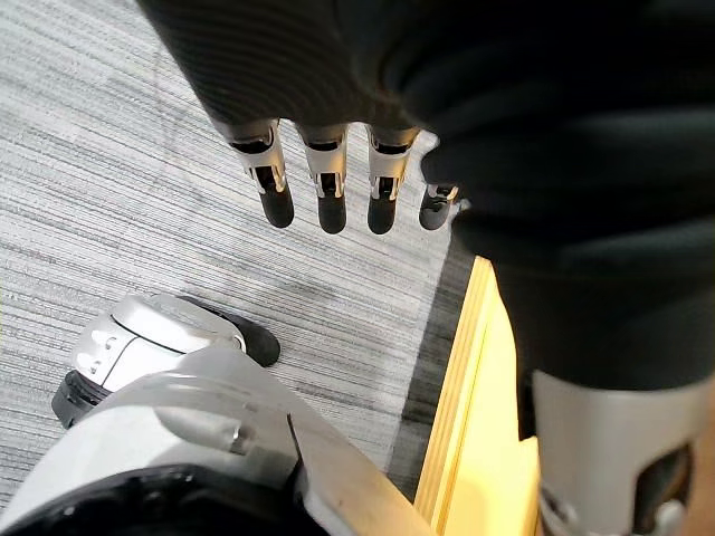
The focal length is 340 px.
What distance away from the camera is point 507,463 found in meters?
0.472

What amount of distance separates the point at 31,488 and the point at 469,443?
18.48 inches

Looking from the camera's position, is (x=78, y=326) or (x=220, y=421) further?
(x=78, y=326)

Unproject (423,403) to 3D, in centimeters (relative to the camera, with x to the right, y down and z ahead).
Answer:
(11.0, 24.3, 65.9)

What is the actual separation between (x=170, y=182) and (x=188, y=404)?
542 millimetres

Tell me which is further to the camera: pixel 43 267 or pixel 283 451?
pixel 43 267

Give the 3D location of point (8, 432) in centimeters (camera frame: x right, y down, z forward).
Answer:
(-47.9, 20.5, 44.1)

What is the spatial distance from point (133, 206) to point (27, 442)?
35.3 cm

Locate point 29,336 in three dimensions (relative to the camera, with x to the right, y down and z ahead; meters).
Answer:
(-0.461, 0.078, 0.457)

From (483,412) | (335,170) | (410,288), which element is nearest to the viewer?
(335,170)

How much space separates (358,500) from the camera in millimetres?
85

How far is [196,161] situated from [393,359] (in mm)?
484

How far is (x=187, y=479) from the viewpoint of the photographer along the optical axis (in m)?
0.076

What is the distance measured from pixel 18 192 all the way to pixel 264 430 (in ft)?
1.992

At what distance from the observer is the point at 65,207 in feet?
1.580

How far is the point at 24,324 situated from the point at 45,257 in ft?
0.311

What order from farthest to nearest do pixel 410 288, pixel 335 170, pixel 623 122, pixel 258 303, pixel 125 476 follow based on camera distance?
pixel 410 288 > pixel 258 303 > pixel 335 170 > pixel 125 476 > pixel 623 122

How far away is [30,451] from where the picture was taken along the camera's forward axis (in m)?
0.449

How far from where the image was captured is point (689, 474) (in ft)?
0.174

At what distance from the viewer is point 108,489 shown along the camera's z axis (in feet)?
0.232

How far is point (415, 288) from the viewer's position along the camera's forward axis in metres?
0.668

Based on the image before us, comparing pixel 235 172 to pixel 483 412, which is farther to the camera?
pixel 235 172

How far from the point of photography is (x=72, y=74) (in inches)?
19.53
